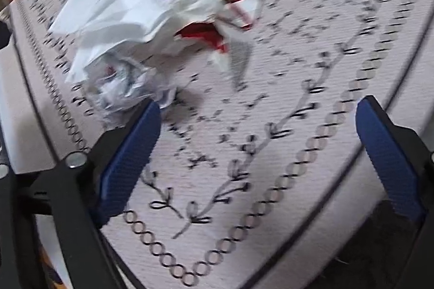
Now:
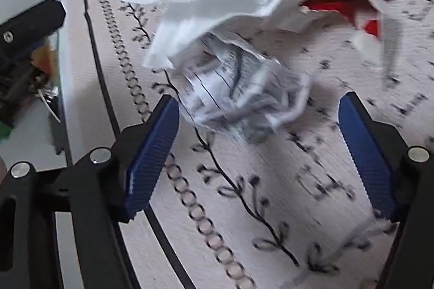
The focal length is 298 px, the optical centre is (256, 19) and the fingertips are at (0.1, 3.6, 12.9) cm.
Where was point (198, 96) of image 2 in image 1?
[104, 97]
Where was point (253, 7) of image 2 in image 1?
[140, 35]
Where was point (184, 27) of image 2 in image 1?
[95, 50]
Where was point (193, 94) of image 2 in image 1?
[101, 96]
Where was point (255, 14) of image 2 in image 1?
[141, 40]
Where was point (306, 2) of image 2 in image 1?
[179, 32]
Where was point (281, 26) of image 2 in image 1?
[164, 51]
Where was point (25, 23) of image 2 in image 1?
out of view
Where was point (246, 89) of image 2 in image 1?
[133, 87]
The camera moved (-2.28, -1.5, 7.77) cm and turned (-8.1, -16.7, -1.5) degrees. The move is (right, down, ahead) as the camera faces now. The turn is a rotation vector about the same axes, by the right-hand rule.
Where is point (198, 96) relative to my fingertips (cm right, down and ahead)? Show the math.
In image 1: (104, 97)
Lens distortion: too large to triangulate
Estimated depth ≈ 15.0 cm
Right of the camera ≈ -3.1 cm
Down from the camera ≈ 4.0 cm
Offset = (right, down, depth) − fingertips = (-3.1, 4.0, 15.0) − (0.1, 3.6, 12.9) = (-3.2, 0.4, 2.1) cm
If I closed now, would that point be between the fingertips? no
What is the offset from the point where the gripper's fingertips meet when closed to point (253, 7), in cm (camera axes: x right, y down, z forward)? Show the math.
In image 1: (140, 35)
Lens distortion: too large to triangulate
Estimated depth ≈ 16.1 cm
Right of the camera = (x − centre x) × depth ÷ focal length = (253 − 256) × 16.1 ÷ 298 = -0.2 cm
Down from the camera = (y − centre y) × depth ÷ focal length = (7 − 19) × 16.1 ÷ 298 = -0.6 cm
Offset = (right, down, depth) − fingertips = (-0.2, -0.6, 16.1) − (0.1, 3.6, 12.9) = (-0.3, -4.2, 3.2) cm
If I closed now, would that point be between the fingertips? no
